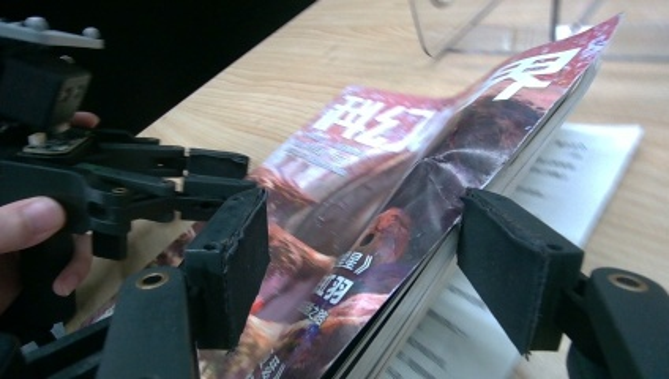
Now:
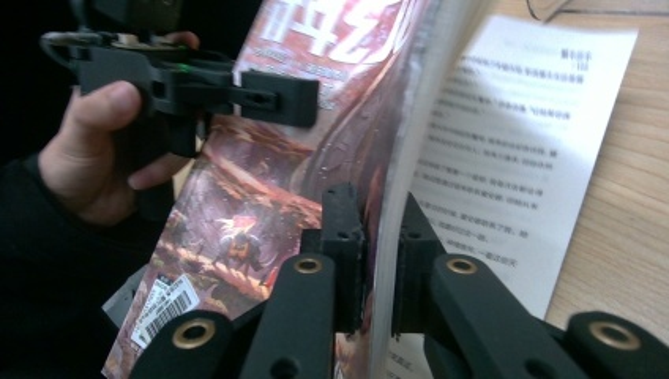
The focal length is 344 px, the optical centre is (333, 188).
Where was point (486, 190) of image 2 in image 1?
hidden
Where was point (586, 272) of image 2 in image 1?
hidden
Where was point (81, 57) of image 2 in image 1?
moved
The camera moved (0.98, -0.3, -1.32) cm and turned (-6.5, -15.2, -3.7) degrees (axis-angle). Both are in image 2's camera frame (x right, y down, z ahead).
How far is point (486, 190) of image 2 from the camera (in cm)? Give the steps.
Match in image 1: hidden, so can't triangulate
Depth by eye ≈ 17.0 cm
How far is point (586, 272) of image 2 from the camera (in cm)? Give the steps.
Match in image 1: hidden, so can't triangulate
Depth by eye ≈ 12.8 cm
